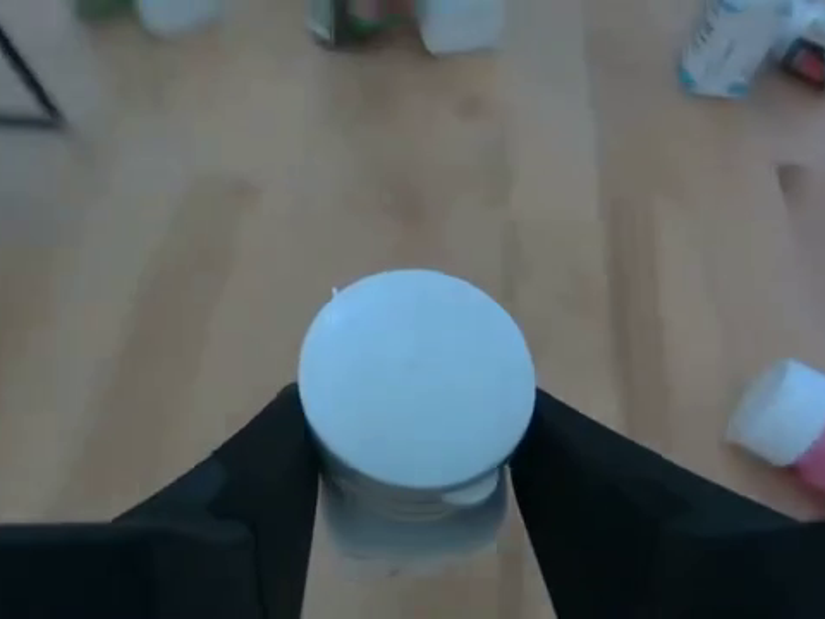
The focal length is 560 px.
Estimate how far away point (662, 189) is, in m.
0.296
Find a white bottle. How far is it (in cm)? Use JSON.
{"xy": [468, 28], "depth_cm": 34.8}
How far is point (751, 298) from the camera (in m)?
0.260
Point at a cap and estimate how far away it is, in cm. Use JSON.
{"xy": [789, 406], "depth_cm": 19.9}
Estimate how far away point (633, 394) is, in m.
0.240
